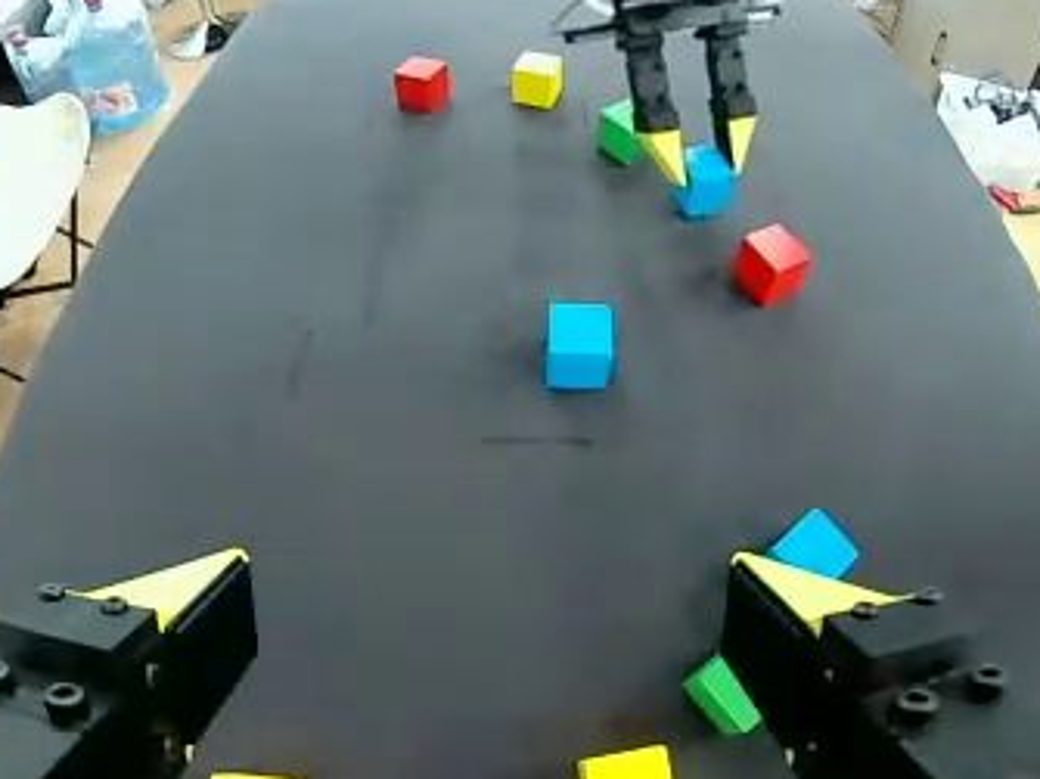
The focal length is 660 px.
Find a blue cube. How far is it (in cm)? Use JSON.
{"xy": [575, 327], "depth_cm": 31.2}
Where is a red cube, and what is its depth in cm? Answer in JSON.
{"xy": [771, 265], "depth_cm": 33.1}
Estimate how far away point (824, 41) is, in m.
0.551
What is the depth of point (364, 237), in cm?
39.7
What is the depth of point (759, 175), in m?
0.424
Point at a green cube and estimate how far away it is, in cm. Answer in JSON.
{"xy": [715, 690], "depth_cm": 20.6}
